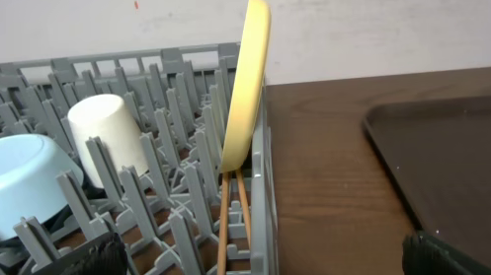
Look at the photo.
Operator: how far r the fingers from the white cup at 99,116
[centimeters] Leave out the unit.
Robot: 28.1
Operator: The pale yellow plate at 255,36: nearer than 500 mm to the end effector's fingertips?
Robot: Yes
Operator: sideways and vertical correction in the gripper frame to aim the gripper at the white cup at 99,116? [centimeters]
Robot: 16.1 left and 5.0 down
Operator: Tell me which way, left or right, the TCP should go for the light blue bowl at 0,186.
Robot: left
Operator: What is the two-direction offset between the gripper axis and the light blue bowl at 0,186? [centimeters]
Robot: 20.7 left and 7.5 down
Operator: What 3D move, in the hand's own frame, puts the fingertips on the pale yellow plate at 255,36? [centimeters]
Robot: 0.4 left, 3.2 up and 19.2 forward
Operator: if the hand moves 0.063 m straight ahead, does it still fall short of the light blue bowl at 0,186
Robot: Yes
